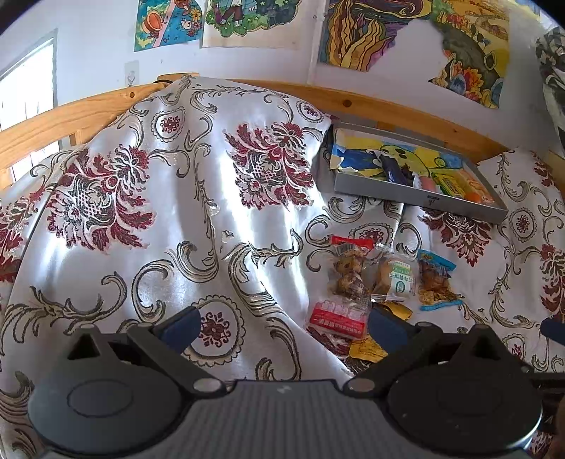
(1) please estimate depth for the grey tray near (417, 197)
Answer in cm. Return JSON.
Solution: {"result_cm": 37.9}
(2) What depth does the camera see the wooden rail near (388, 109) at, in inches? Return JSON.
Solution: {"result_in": 20.8}
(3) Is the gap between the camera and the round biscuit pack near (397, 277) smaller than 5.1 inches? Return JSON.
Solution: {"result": false}
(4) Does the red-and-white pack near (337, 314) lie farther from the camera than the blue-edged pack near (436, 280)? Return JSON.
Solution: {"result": false}
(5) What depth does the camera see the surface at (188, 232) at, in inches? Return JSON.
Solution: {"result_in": 11.8}
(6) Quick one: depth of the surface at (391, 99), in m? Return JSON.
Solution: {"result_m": 0.570}
